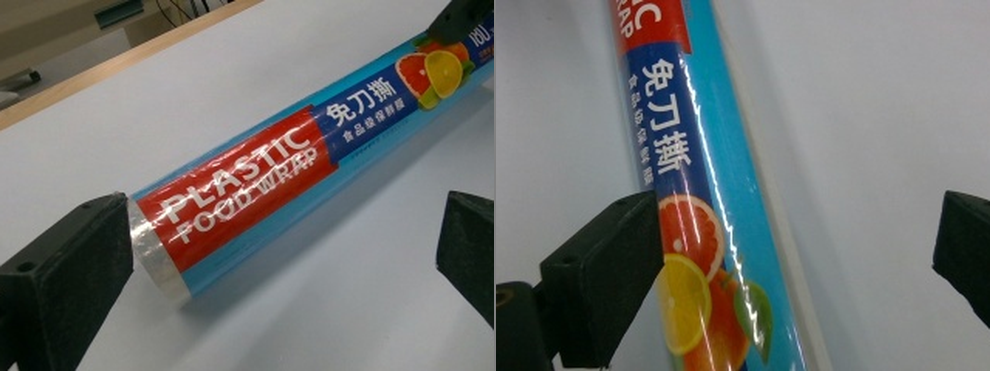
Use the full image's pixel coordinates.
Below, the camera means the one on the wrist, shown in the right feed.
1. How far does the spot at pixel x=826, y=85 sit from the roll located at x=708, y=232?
about 140 mm
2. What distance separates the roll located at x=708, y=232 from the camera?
about 115 mm
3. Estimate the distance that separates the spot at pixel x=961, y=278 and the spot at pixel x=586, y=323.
about 87 mm
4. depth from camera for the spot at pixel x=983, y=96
about 217 mm
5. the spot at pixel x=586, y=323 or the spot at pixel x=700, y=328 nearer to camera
the spot at pixel x=586, y=323
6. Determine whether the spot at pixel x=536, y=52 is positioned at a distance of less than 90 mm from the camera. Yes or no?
no
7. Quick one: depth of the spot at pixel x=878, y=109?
about 206 mm
